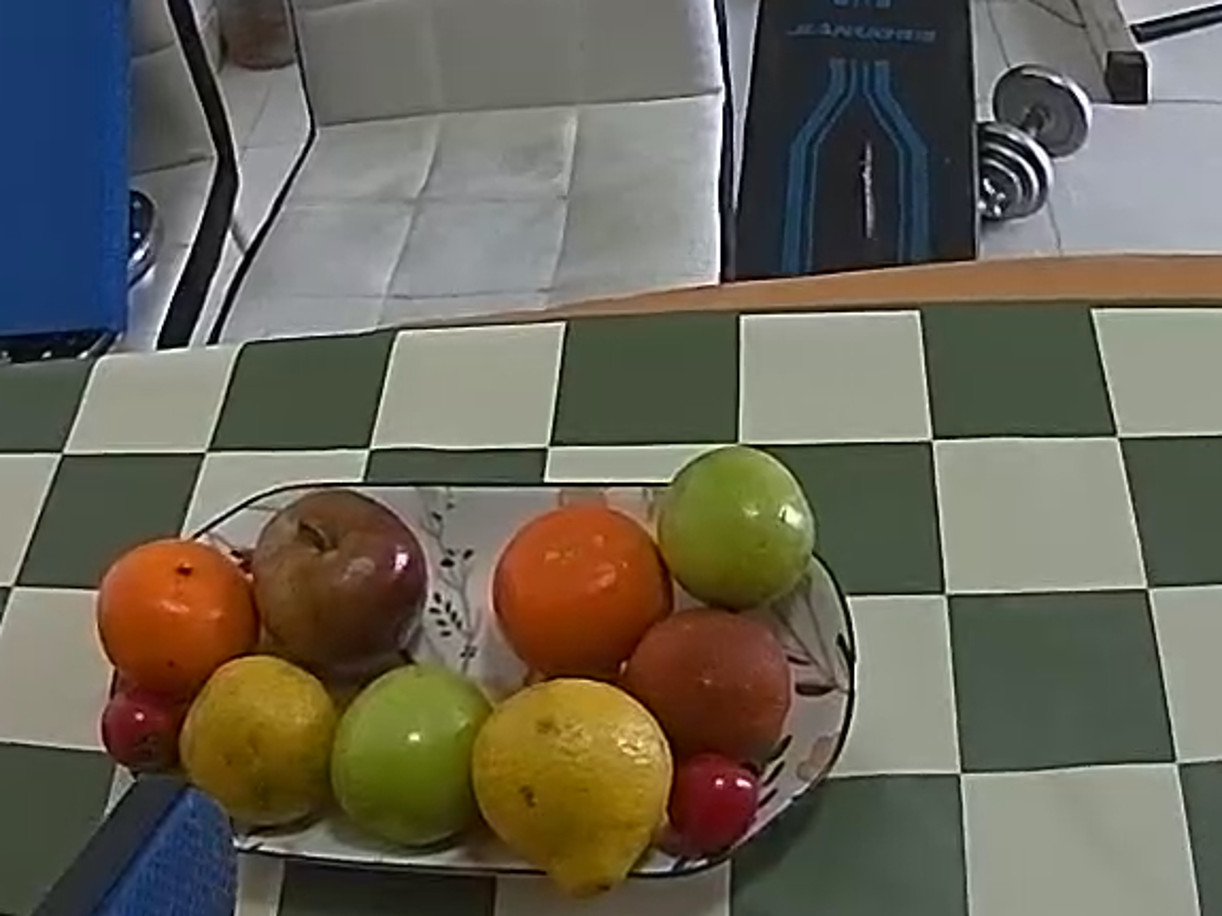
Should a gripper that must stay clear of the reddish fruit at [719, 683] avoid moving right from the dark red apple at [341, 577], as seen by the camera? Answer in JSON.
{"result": "yes"}

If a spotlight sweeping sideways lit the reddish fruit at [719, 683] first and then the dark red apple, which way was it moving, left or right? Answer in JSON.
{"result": "left"}

